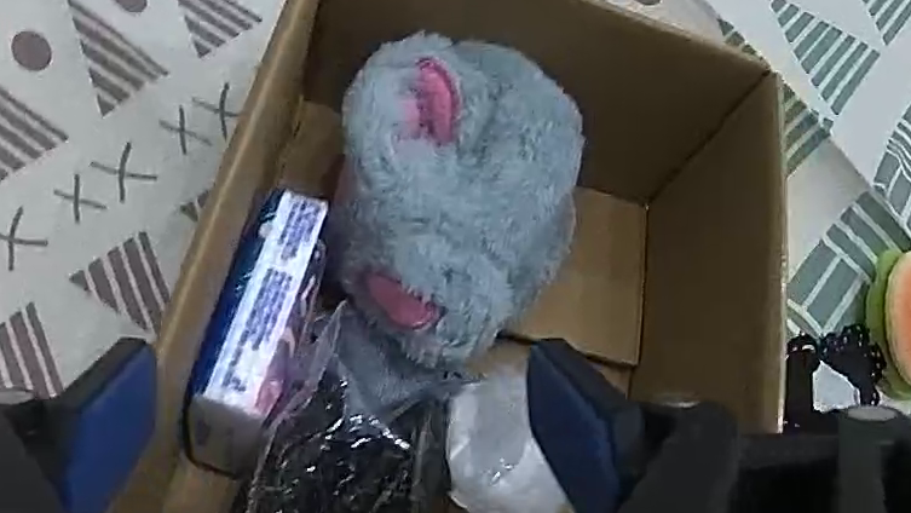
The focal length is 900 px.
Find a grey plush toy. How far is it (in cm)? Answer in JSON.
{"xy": [451, 215], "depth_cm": 25.0}
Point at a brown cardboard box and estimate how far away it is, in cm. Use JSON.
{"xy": [667, 287], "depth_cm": 30.0}
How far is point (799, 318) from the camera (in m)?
0.33
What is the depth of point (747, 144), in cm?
27.0
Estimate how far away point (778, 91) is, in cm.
26.1
